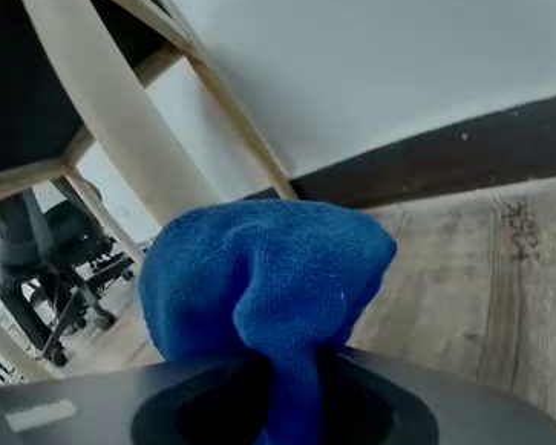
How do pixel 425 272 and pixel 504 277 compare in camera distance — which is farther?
pixel 425 272

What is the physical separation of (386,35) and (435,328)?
271mm

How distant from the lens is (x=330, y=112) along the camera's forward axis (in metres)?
0.280

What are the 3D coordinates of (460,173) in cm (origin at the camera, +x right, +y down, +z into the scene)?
(20.4, -5.8, 21.5)

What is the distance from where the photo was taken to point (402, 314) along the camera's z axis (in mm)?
162

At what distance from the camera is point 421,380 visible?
2.25 inches

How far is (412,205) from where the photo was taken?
268 mm

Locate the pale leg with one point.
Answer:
(94,60)

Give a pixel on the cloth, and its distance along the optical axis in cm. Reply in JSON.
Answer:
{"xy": [261, 292], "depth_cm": 8.2}

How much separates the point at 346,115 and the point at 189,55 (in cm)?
25.8

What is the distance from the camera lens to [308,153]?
13.53 inches

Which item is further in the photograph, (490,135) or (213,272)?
(490,135)

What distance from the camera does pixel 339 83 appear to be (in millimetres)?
248

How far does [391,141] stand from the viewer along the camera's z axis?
25.2 cm

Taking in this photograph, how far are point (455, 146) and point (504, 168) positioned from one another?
0.195 ft

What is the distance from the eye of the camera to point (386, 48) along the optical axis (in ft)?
0.630

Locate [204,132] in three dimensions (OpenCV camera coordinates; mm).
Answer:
(-156, -191, 465)

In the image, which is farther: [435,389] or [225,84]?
[225,84]

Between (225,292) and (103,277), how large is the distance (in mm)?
1117
